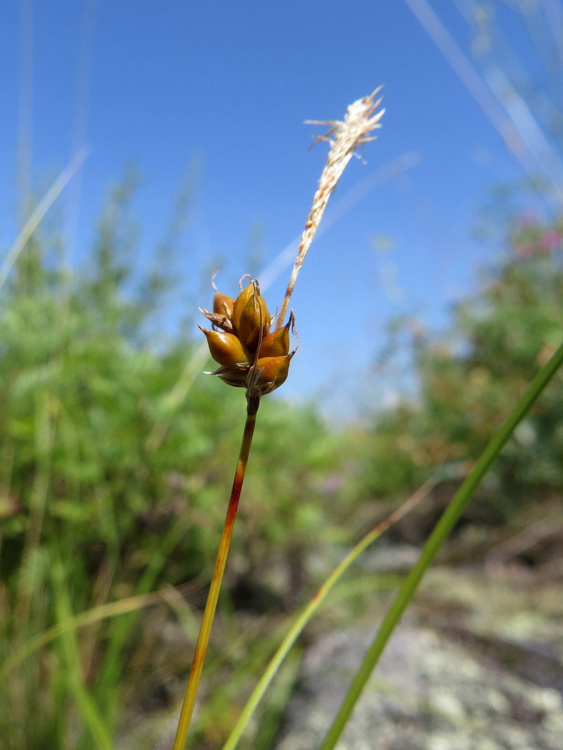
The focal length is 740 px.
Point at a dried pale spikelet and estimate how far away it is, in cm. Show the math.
Position in the image: (335, 169)
Opposite edges: (276, 327), (380, 86)
Apparent size = √((380 - 276)² + (327 - 86)²) = 262 px
Physical size ≈ 1.3 cm
Distance from the camera = focal length × physical size / apparent size = 740 × 1.3 / 262 = 3.7 cm
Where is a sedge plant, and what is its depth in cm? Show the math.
Position in the image: (263, 354)
Opposite edges: (173, 745), (376, 89)
Apparent size = √((376 - 173)² + (745 - 89)²) = 687 px
Physical size ≈ 3.2 cm
Distance from the camera = focal length × physical size / apparent size = 740 × 3.2 / 687 = 3.4 cm
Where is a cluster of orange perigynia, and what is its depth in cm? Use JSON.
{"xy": [248, 341], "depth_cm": 3.4}
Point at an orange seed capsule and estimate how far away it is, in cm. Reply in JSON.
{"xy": [254, 322], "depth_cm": 3.4}
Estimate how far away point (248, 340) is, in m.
0.034
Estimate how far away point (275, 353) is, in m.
0.034
